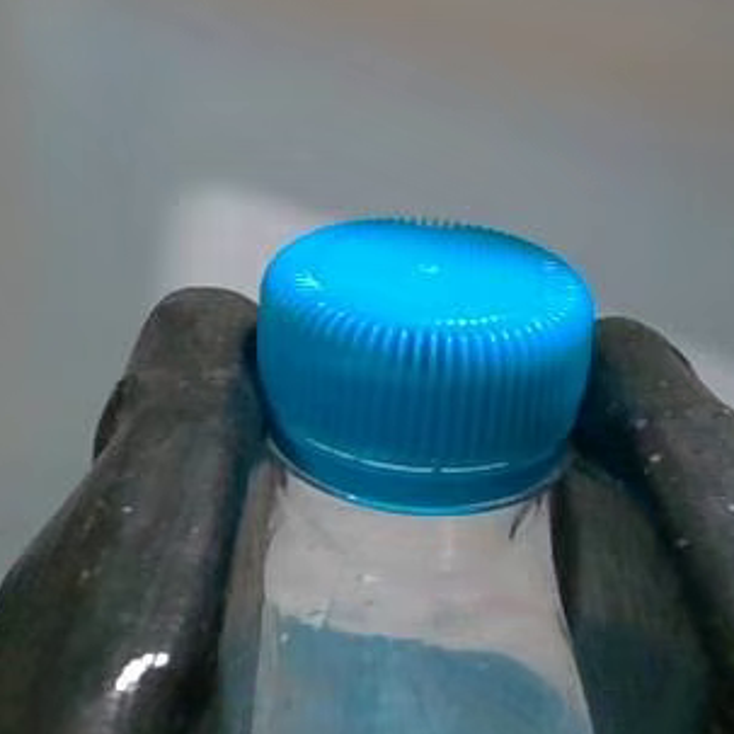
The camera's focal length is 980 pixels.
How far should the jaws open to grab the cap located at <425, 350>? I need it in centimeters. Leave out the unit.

2.7

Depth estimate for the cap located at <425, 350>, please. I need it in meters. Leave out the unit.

0.074

